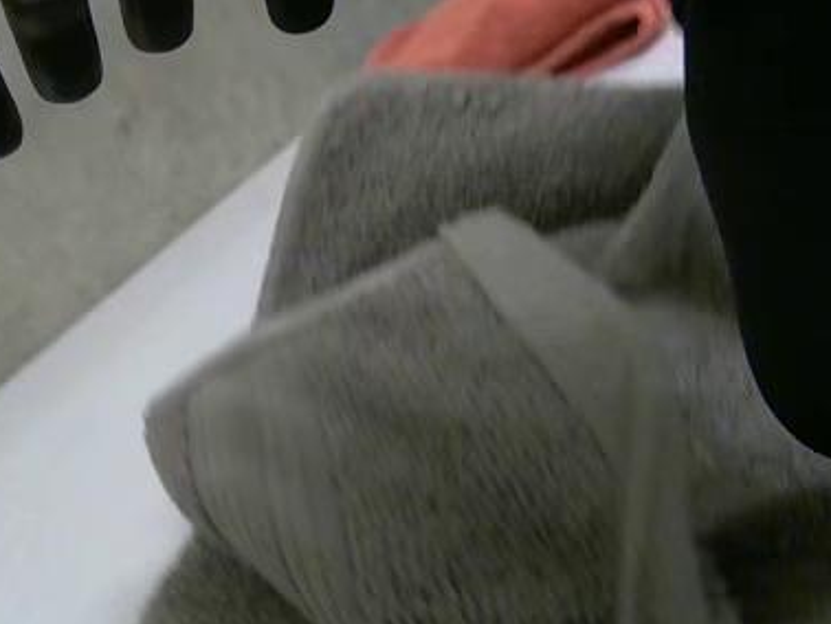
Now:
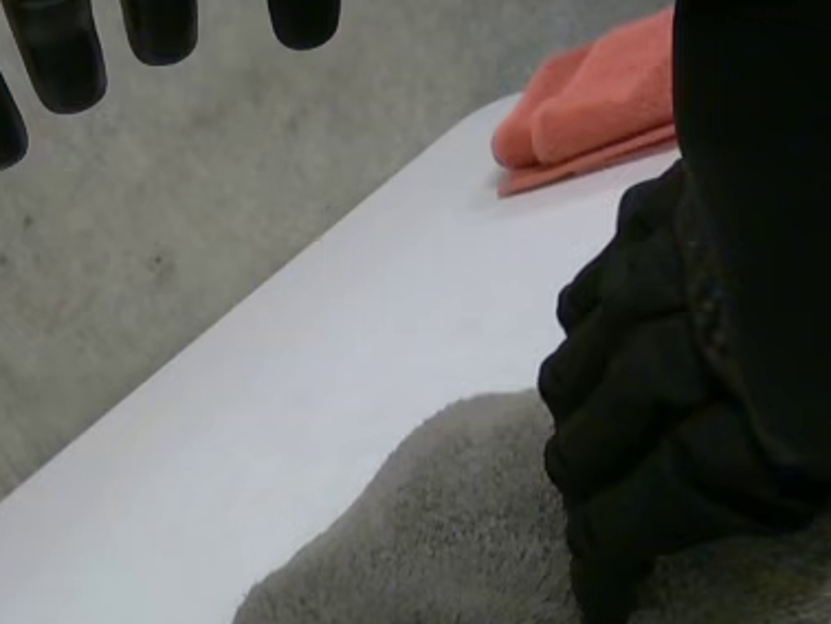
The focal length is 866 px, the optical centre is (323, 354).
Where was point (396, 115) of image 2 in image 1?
[247, 112]
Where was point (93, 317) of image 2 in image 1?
out of view
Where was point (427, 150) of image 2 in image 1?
[284, 149]
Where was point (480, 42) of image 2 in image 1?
[338, 33]
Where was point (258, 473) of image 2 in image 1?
[15, 524]
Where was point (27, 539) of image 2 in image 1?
out of view
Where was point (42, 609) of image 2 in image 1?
out of view
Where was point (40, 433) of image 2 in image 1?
out of view
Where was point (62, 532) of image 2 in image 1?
out of view
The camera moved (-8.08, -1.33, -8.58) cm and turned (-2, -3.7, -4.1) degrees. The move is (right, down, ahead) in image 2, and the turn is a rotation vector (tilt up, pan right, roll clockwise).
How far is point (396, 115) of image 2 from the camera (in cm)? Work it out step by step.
In image 1: (247, 112)
Lens distortion: small
Without the rotation = (247, 112) rotated by (2, 3.7, 4.1) degrees = (321, 77)
Parallax in x = 321 - 396 = -75 px
Pixels from centre = 321 - 323 = -2 px
Depth = (focal length * move right - pixels from centre * move ahead) / parallax = (866 * (-8.08) - (-2) * (-8.58)) / (-75) = (-6997.28 - 17.16) / (-75) = -7014.44 / (-75) = 93.5 cm
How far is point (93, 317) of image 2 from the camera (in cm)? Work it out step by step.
In image 1: out of view, so can't triangulate
Depth ~ 73.4 cm
